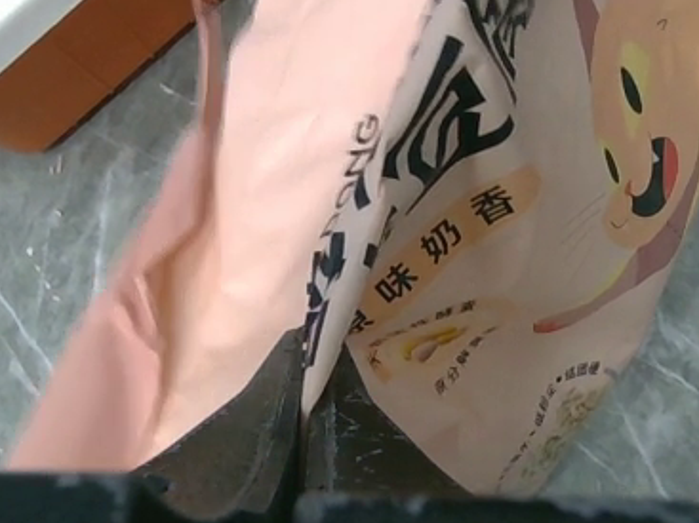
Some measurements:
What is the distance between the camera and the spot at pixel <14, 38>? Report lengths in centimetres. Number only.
25.8
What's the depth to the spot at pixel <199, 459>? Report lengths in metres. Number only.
0.085
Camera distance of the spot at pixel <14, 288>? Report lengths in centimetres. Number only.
35.0
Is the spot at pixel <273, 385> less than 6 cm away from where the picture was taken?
No
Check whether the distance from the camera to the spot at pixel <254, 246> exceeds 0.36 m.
No
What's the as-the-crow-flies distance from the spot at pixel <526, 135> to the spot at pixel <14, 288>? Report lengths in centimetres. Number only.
28.5
